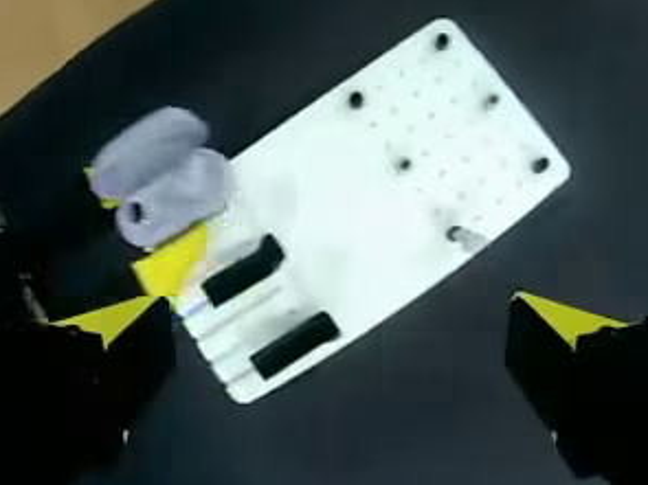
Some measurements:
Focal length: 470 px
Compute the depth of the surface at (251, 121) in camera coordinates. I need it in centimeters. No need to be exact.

The depth is 35cm.

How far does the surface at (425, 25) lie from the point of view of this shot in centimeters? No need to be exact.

Estimated at 33cm.

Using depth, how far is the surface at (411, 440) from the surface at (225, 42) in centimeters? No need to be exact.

35cm or so.

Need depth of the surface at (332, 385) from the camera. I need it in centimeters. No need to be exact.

33cm.

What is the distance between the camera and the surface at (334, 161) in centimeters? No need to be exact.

Looks like 33cm.

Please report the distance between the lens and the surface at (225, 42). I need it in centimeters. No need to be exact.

Maybe 36cm.

